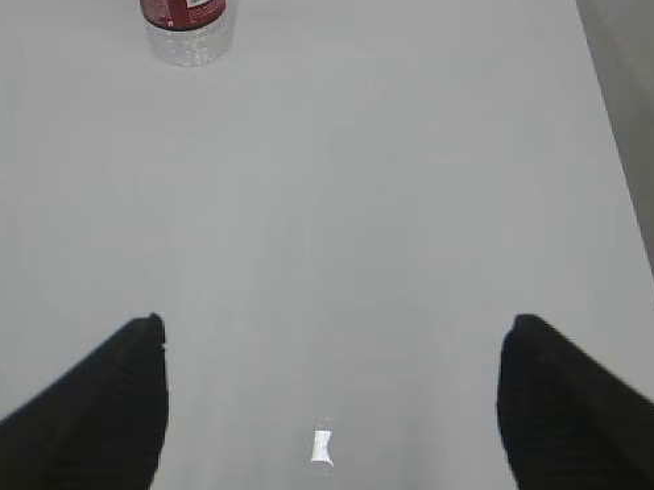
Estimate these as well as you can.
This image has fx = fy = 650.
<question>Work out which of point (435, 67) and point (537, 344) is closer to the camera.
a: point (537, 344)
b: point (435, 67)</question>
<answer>a</answer>
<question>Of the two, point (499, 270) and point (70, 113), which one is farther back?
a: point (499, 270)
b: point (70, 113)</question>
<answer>b</answer>
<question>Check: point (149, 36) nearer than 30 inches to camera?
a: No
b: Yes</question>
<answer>b</answer>
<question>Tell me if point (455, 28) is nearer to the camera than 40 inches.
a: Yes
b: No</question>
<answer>a</answer>
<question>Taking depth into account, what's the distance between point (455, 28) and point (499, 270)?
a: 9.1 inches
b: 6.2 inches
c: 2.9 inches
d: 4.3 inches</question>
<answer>a</answer>
